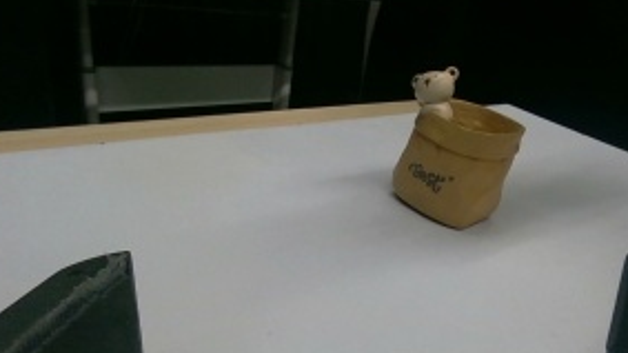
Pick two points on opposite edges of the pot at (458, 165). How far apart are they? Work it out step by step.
True span ~ 7.5 cm
Opposite edges: (411, 132), (509, 168)
Apparent span = sqrt((509 - 411)**2 + (168 - 132)**2) = 104 px
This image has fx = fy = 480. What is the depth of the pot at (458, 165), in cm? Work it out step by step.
Depth = focal length * true span / apparent span = 480 * 7.5 / 104 = 34.6 cm
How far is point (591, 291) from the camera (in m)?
0.32
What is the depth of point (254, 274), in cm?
27.3
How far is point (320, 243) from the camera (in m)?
0.32
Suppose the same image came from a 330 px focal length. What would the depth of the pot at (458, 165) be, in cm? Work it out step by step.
Depth = focal length * true span / apparent span = 330 * 7.5 / 104 = 23.8 cm
